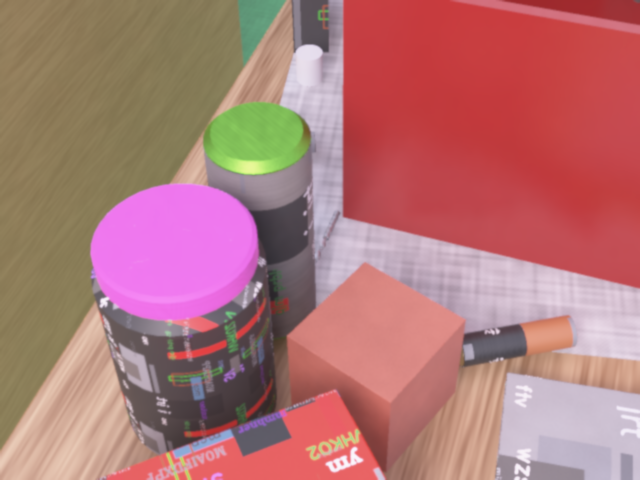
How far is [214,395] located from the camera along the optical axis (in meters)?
0.450

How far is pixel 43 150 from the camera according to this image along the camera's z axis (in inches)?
44.85

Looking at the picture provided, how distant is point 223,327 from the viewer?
1.378 ft

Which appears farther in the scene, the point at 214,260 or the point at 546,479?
the point at 546,479

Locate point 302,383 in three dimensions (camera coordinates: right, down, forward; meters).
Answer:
(-0.009, 0.073, 0.492)

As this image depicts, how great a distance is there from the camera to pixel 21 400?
4.000 ft

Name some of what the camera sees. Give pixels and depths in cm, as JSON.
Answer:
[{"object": "cube", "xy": [379, 358], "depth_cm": 46.2}]

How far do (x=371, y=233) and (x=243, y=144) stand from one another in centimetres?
16.5

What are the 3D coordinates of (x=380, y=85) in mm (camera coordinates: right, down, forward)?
(33, -85, 532)

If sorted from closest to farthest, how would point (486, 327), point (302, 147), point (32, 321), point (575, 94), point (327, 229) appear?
point (302, 147) < point (575, 94) < point (486, 327) < point (327, 229) < point (32, 321)

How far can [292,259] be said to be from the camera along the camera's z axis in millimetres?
503

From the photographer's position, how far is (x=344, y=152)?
1.891ft

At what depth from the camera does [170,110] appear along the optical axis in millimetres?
1467

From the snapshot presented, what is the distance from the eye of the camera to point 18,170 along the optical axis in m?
1.097

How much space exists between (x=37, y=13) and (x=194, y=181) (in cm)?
52.3

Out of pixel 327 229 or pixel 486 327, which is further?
pixel 327 229

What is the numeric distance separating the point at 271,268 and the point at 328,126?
0.669ft

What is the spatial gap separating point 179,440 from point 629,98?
11.04 inches
